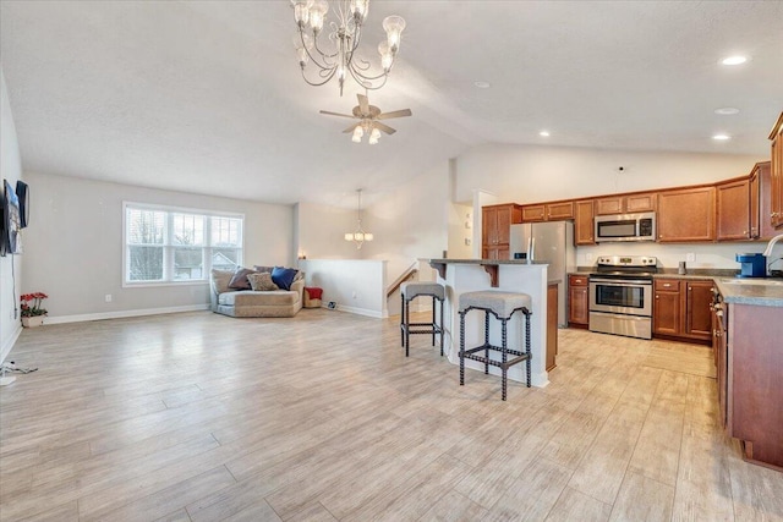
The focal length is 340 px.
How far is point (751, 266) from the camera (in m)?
3.859
